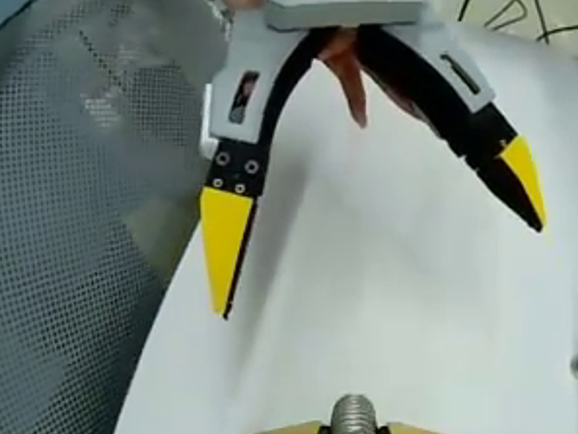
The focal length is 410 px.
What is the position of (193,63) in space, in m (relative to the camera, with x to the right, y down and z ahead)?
(-0.077, -0.120, 0.303)

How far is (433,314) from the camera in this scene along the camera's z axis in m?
0.227

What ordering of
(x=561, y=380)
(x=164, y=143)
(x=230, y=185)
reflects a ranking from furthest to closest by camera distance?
(x=164, y=143), (x=561, y=380), (x=230, y=185)

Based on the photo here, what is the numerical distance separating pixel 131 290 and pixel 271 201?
0.376 feet

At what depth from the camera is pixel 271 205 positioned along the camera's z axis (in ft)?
0.942

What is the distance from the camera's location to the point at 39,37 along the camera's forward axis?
0.670ft

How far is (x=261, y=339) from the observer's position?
0.226 m

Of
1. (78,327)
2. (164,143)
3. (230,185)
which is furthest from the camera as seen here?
(164,143)

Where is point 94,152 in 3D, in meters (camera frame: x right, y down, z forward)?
(-0.126, -0.042, 0.244)

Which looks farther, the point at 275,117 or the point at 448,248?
the point at 448,248

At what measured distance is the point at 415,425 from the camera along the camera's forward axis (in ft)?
0.617

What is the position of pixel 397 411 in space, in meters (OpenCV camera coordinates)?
(0.055, 0.102, 0.194)

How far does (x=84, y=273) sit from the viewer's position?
0.766 ft

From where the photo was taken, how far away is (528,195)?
0.178m

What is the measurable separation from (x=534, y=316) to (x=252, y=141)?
0.648ft

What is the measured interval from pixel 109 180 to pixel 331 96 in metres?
0.209

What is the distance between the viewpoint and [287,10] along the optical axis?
15.7cm

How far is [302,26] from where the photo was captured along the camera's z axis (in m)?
0.169

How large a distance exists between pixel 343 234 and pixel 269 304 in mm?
68

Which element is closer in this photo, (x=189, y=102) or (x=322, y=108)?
(x=189, y=102)

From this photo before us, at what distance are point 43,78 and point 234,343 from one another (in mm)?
198

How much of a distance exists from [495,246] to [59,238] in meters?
0.280

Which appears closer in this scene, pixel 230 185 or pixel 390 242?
pixel 230 185
